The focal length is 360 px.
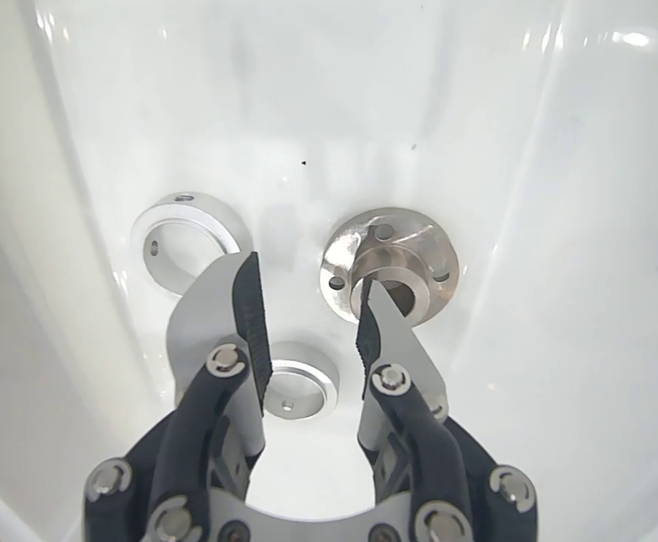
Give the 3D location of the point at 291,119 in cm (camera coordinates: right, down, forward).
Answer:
(-1.3, -5.4, 12.8)

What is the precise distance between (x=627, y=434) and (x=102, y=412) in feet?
1.10

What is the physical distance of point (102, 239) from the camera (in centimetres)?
15.8

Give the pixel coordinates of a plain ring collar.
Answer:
(185, 239)

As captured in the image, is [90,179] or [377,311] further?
[90,179]

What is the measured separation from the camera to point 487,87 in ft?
0.39

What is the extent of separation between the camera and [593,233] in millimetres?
142

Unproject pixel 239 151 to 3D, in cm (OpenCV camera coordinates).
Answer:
(-3.4, -4.5, 13.4)

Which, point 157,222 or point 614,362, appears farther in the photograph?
point 614,362

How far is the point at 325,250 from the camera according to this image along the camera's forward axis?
0.481ft

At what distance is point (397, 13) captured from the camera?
0.11 meters

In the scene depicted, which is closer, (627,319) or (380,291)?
(380,291)

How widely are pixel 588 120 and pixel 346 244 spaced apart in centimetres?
9.2

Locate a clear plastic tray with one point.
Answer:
(624,208)

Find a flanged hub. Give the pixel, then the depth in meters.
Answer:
[408,245], 0.140 meters

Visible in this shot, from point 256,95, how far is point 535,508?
0.14m

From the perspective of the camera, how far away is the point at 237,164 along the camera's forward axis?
13.7 cm

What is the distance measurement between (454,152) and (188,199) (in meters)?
0.10

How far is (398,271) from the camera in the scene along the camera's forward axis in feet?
0.45

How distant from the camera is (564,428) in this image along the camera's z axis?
20.2 centimetres
